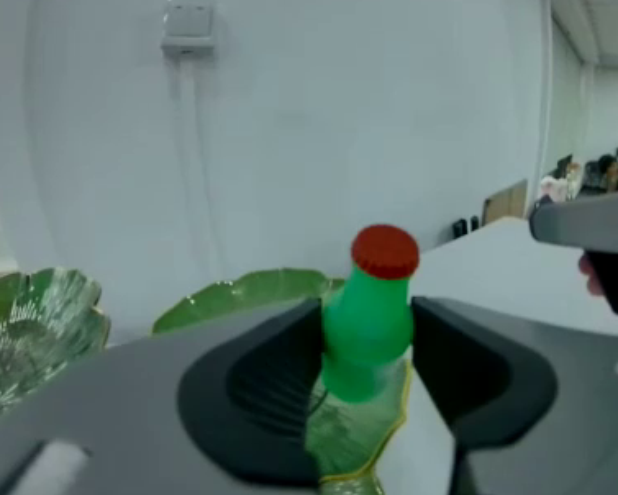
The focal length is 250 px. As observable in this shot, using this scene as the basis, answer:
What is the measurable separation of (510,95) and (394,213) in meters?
0.878

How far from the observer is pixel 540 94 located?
90.2 cm

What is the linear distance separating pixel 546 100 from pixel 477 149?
102.7cm

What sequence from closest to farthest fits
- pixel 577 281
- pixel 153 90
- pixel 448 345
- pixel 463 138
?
pixel 448 345, pixel 153 90, pixel 577 281, pixel 463 138

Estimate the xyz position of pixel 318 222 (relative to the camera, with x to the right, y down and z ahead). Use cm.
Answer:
(2.1, -5.7, 56.3)

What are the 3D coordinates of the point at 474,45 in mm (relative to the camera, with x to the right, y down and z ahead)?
(558, -677, 531)

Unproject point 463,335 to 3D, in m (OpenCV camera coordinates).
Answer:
(0.045, 0.029, 0.067)

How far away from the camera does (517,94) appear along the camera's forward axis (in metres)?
0.760

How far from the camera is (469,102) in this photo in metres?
0.626

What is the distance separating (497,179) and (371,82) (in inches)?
34.06

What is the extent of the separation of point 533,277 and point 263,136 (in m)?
0.641

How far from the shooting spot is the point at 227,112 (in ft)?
1.266

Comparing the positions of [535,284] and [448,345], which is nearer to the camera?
[448,345]

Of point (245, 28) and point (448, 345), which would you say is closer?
point (448, 345)

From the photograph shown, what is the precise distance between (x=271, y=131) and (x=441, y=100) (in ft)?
1.743

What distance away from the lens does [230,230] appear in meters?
0.486

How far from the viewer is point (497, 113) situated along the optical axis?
0.729 metres

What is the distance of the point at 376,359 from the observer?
0.091 metres

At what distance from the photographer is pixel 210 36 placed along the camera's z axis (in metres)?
0.296

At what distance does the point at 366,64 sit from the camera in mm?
436

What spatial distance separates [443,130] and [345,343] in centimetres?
76.6

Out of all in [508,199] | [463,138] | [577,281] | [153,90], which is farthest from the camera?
[508,199]

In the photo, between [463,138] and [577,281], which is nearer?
[577,281]
